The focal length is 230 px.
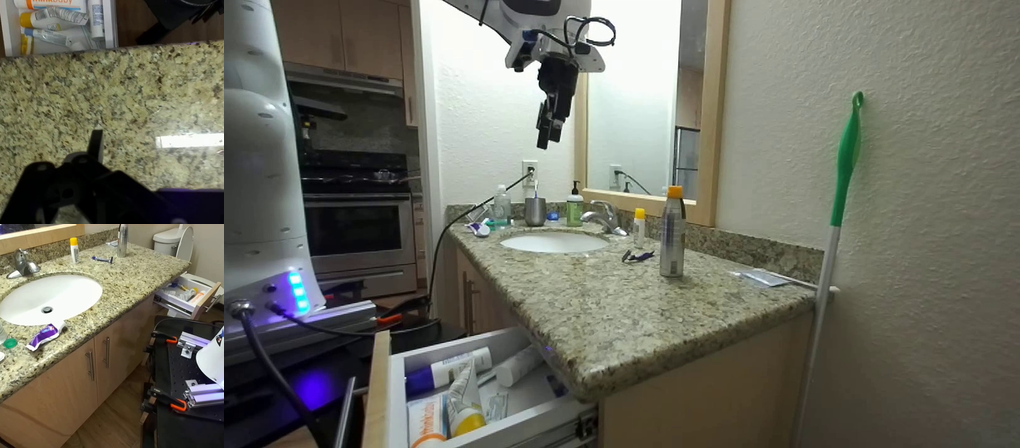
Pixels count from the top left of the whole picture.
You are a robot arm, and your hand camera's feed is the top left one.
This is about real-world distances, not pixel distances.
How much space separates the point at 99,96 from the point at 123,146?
109 millimetres

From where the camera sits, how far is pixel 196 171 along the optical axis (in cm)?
43.7

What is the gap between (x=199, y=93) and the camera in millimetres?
417

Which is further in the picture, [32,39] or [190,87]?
[32,39]

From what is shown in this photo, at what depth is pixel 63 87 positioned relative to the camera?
0.452 metres

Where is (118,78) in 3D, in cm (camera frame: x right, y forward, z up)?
(1.2, 43.5, 6.3)

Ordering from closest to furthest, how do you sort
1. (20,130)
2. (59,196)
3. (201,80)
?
(59,196)
(201,80)
(20,130)

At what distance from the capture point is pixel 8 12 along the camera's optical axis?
0.511 m

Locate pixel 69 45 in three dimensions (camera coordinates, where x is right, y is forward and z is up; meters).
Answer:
(-0.101, 0.557, 0.161)

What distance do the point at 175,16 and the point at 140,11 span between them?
74.8 centimetres

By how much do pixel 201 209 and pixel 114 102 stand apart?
363 mm

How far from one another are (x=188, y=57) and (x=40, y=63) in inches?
11.05

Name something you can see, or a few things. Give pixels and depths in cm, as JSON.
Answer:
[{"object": "counter", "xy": [49, 96], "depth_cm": 45.9}]

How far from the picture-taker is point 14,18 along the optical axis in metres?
0.531

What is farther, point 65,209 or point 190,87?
point 65,209

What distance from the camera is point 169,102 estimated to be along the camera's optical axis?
427 mm

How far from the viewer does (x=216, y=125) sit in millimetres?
420

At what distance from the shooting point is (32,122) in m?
0.473
